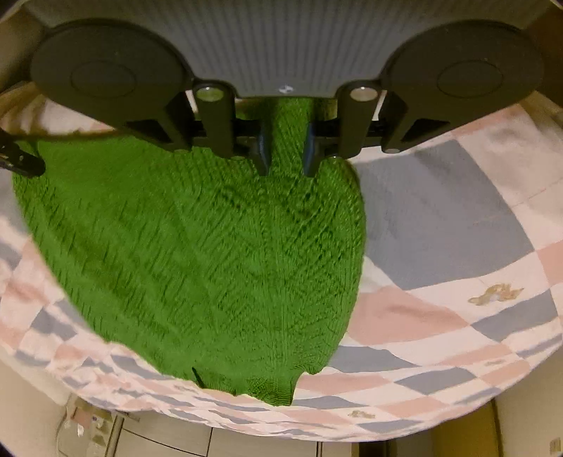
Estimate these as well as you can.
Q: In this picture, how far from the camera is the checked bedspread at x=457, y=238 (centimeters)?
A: 16.4 centimetres.
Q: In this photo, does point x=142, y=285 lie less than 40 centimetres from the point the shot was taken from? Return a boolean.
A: True
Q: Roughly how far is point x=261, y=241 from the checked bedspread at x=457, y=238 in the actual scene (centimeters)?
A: 14.5 centimetres.
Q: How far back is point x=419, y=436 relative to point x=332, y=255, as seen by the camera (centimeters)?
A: 210.9 centimetres.
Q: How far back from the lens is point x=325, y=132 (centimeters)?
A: 9.2 centimetres.
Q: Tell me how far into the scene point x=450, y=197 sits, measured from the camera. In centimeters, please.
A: 14.8 centimetres.
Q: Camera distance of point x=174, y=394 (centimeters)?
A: 65.0 centimetres.
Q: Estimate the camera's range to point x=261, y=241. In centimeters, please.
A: 18.1 centimetres.
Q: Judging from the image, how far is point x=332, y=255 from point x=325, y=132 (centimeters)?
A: 10.3 centimetres.
